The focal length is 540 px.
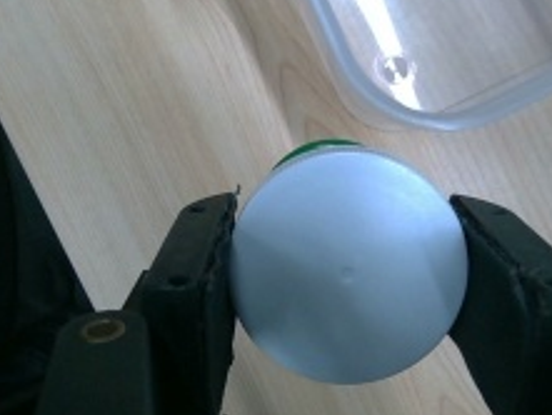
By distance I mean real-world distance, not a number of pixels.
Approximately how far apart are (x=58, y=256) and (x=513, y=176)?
28.6 cm

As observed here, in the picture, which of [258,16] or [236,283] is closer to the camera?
[236,283]

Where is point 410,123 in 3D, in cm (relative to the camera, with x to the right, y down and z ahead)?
(6.3, -3.9, 25.1)

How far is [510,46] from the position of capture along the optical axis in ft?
0.81

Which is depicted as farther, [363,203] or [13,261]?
[13,261]

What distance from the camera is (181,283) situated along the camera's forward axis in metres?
0.08

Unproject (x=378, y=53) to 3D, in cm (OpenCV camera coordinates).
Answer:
(4.8, -7.2, 25.1)

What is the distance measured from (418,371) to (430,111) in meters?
0.12

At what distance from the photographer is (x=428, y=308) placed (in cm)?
8.7

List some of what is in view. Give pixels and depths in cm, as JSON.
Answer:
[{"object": "white round-bottomed bottle", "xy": [345, 266], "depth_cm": 8.7}]

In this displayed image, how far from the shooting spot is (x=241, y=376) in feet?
0.87

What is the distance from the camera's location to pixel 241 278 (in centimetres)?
8.9

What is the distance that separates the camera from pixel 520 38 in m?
0.25

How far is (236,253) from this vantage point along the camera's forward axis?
90 mm

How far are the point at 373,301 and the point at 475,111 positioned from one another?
0.19 meters

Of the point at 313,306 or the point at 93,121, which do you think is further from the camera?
the point at 93,121

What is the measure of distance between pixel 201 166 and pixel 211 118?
0.075 ft

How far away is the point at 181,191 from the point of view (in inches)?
10.29
